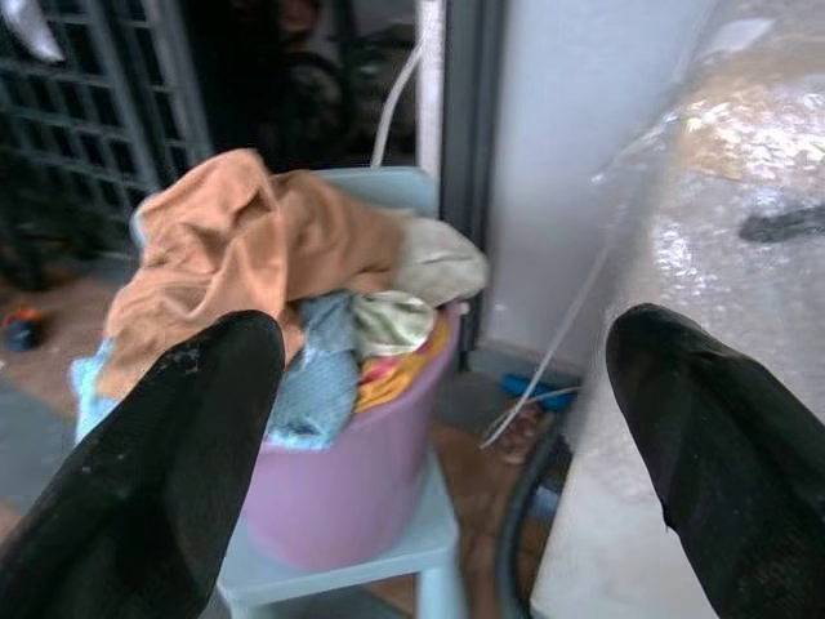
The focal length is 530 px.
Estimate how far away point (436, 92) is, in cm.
90.1
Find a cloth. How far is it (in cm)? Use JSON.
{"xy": [239, 237], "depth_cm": 36.5}
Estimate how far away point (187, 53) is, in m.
1.127
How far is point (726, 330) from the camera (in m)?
0.328
